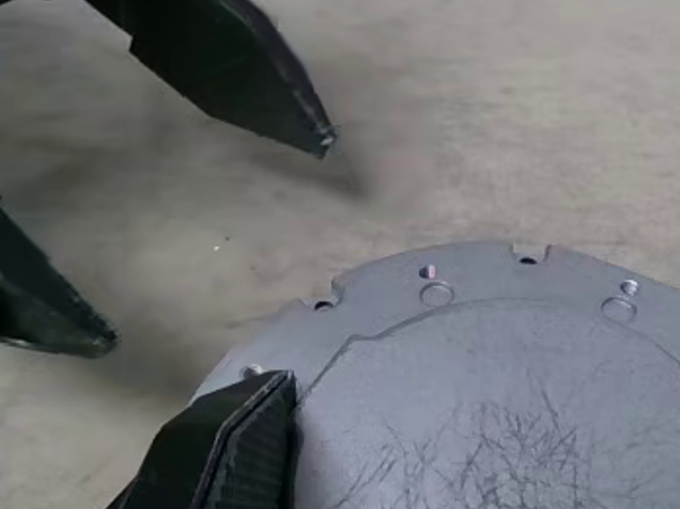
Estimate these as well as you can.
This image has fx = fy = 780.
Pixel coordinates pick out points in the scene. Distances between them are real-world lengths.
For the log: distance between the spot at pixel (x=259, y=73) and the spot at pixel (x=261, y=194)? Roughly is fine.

1 in

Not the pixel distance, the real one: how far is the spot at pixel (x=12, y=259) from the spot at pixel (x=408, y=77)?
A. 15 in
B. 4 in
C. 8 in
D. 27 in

B

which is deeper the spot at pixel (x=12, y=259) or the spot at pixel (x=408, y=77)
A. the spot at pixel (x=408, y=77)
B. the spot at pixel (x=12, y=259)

A

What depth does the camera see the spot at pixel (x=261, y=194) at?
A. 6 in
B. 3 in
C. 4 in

A

